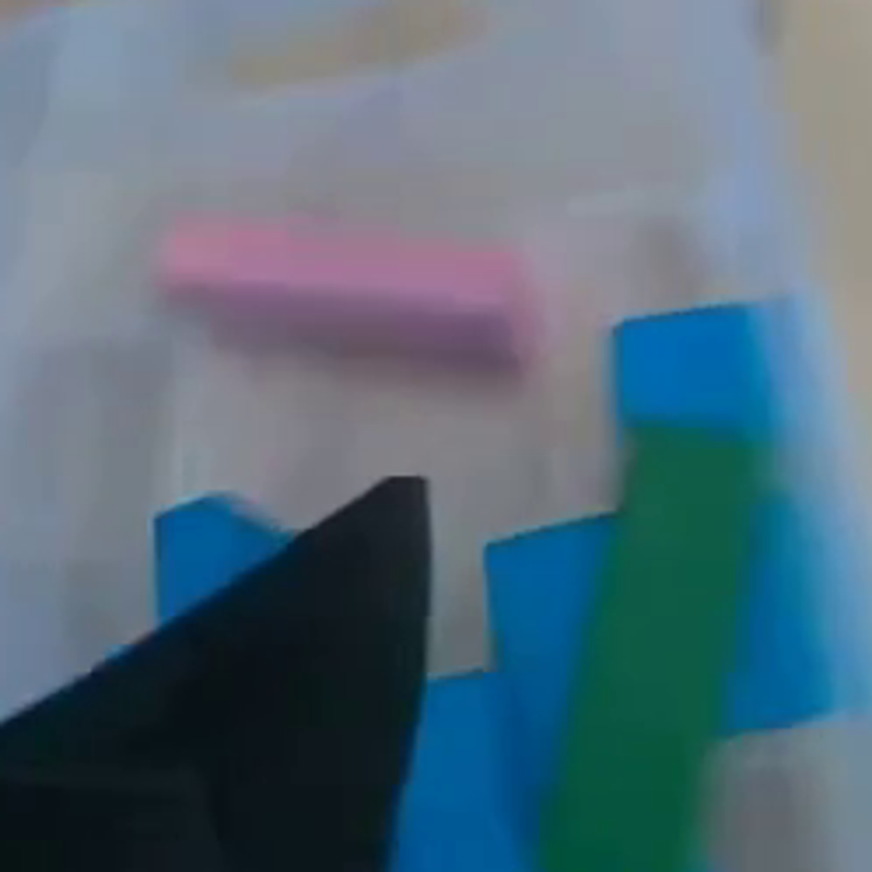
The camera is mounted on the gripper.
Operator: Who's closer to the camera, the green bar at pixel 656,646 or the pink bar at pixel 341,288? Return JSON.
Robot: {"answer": "green bar"}
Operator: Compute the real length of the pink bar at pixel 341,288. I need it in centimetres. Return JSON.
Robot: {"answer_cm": 7.4}
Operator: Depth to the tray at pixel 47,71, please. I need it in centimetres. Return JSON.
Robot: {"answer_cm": 29.5}
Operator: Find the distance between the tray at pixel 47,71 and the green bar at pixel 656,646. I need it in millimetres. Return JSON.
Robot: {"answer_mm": 224}
